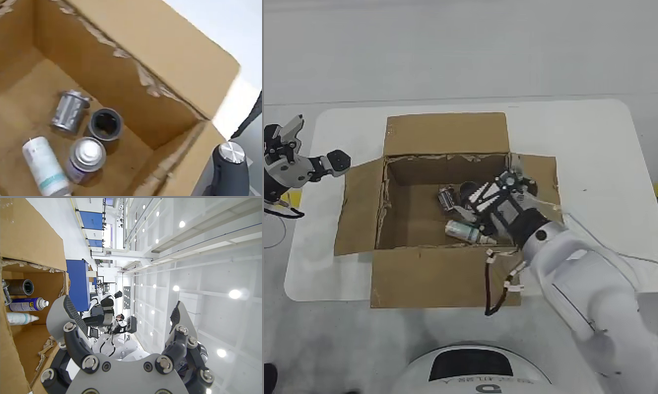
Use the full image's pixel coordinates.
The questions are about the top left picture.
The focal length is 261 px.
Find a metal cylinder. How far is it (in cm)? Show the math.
Location: (69, 111)
Endpoints: (63, 130), (78, 92)
Size in the image = sqrt((78 - 63)^2 + (130 - 92)^2) = 41 px
Real size: about 6.2 cm
Depth = focal length * real size / size in the image = 261 * 6.2 / 41 = 39.5 cm
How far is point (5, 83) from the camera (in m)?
0.44
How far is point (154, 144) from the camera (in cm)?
42.8
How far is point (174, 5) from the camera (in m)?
1.68
